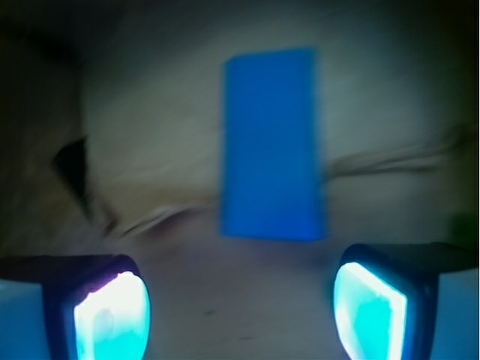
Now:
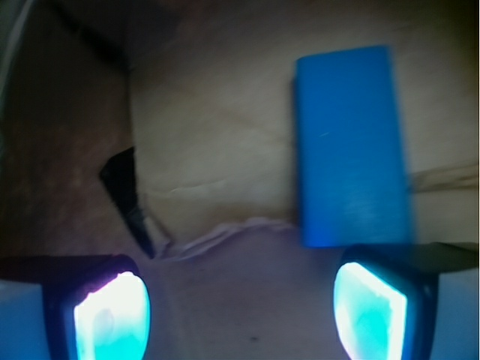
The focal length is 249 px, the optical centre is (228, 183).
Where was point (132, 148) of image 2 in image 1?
[82, 138]
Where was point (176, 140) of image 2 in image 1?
[123, 129]
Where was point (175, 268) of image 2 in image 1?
[127, 248]
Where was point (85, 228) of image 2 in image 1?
[41, 213]
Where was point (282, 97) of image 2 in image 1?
[218, 87]
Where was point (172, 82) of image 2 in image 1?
[118, 75]
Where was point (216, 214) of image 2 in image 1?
[160, 196]
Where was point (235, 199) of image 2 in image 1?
[178, 182]
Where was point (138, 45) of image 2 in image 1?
[86, 39]
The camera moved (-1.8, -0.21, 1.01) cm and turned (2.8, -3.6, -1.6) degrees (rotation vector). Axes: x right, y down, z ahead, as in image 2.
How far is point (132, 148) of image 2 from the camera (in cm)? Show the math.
Same point in image 1: (82, 138)
Lens distortion: small
With the camera's turn undone = (82, 138) rotated by (-2.8, 3.6, 1.6) degrees = (104, 148)
Shift in x = 104 - 132 = -28 px
Pixels from centre = 104 - 228 = -124 px
Depth = (focal length · move right - pixels from centre · move ahead) / shift = (249 · (-1.8) - (-124) · 1.01) / (-28) = (-448.2 - (-125.24)) / (-28) = -322.96 / (-28) = 11.5 cm
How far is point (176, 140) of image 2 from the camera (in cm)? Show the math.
Same point in image 1: (123, 129)
Lens distortion: small
With the camera's turn undone = (123, 129) rotated by (-2.8, 3.6, 1.6) degrees = (143, 140)
Shift in x = 143 - 176 = -33 px
Pixels from centre = 143 - 228 = -85 px
Depth = (focal length · move right - pixels from centre · move ahead) / shift = (249 · (-1.8) - (-85) · 1.01) / (-33) = (-448.2 - (-85.85)) / (-33) = -362.35 / (-33) = 11.0 cm
